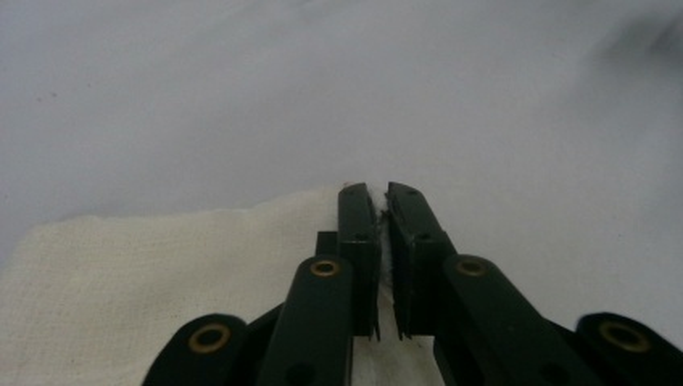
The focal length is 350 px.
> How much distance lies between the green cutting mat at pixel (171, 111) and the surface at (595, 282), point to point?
The camera can't see the green cutting mat from here.
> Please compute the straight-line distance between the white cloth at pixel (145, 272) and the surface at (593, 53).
About 10.5 in apart.
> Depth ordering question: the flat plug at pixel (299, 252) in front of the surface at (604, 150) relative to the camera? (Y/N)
I can't find the flat plug in this picture.
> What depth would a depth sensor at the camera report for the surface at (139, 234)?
That's 4.5 in.
